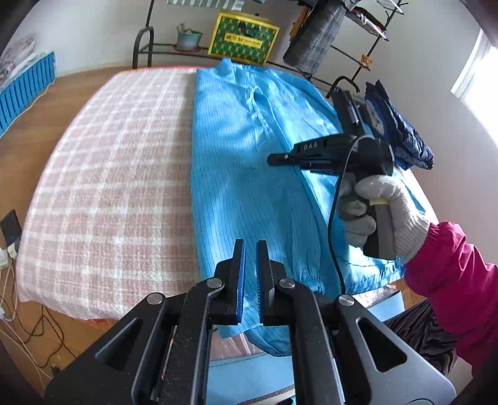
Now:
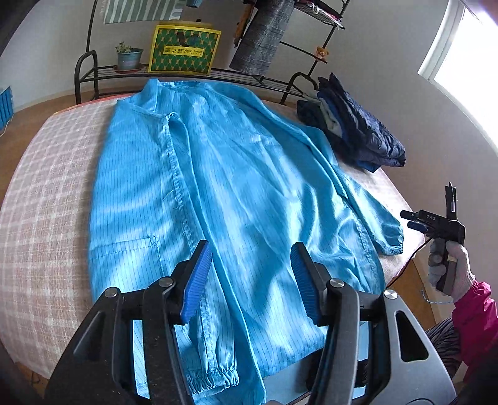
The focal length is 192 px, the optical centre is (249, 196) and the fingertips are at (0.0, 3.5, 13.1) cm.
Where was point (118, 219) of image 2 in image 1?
[222, 152]
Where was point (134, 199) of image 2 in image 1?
[234, 141]
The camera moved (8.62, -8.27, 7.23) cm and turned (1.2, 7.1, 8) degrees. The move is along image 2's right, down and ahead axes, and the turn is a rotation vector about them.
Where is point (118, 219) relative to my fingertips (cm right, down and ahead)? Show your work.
In image 1: (222, 152)
Lens distortion: too large to triangulate
Depth ≈ 20.7 cm
Right of the camera ≈ -17.1 cm
Down from the camera ≈ 3.1 cm
Offset = (right, down, depth) - fingertips = (-17.1, 3.1, 20.7) - (0.0, 3.5, 13.1) = (-17.1, -0.4, 7.6) cm
Between the fingers? no
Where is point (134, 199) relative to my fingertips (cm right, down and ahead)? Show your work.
In image 1: (234, 141)
Lens distortion: too large to triangulate
Depth ≈ 23.2 cm
Right of the camera ≈ -15.9 cm
Down from the camera ≈ 0.5 cm
Offset = (right, down, depth) - fingertips = (-15.9, 0.5, 23.2) - (0.0, 3.5, 13.1) = (-15.9, -3.0, 10.1) cm
Between the fingers? no
